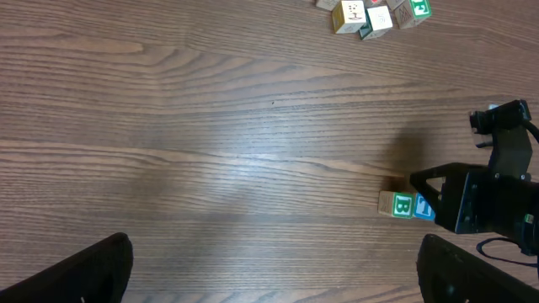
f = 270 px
Which side of the green block seen at x=396, y=204 do I nudge, left or right, so it ends up farther from the middle of the image?
left
In a list sorted by decreasing x-coordinate, would an object exactly at the image centre come after or before the green block seen at x=396, y=204?
after
